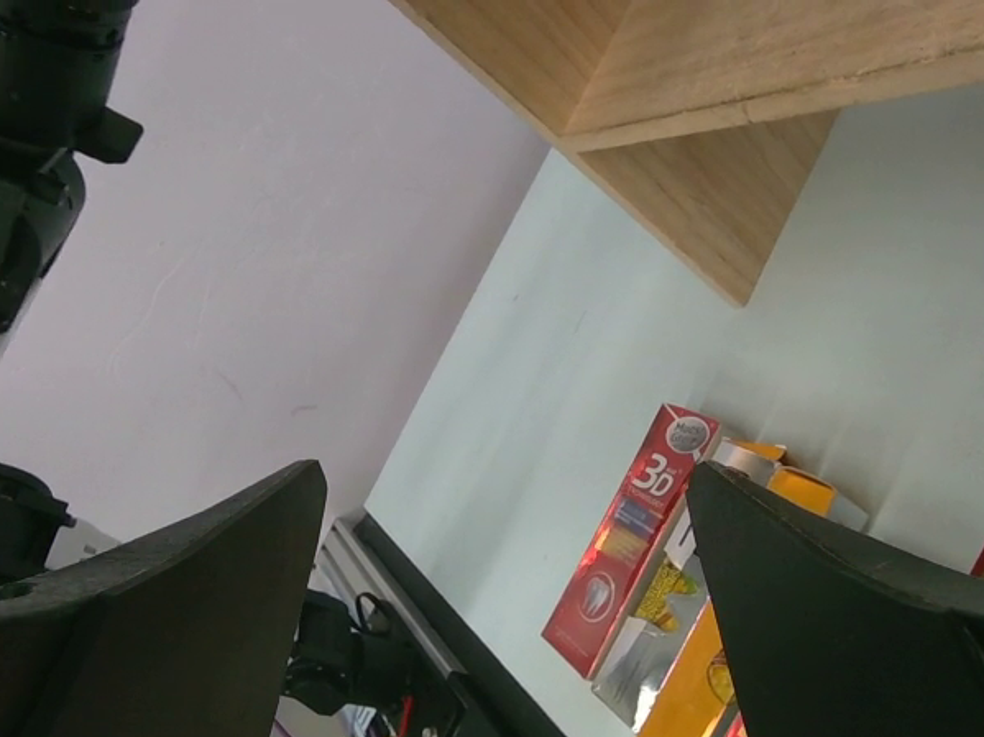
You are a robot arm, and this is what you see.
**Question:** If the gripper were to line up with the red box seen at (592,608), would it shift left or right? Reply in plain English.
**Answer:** The red box seen at (592,608) lies to the gripper's right.

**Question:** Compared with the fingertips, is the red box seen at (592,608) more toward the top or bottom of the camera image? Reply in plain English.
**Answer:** The red box seen at (592,608) is nearer the bottom of the camera image than the fingertips.

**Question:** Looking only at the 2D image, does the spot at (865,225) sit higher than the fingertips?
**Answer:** Yes.

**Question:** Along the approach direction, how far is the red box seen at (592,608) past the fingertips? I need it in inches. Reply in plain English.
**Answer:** In the gripper's forward direction, the gap from the tips to the red box seen at (592,608) measures 3.4 inches.

